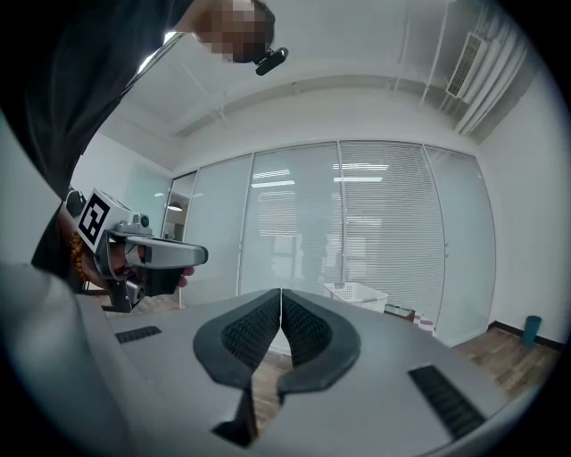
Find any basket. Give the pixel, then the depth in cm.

(357, 295), 83.6 centimetres

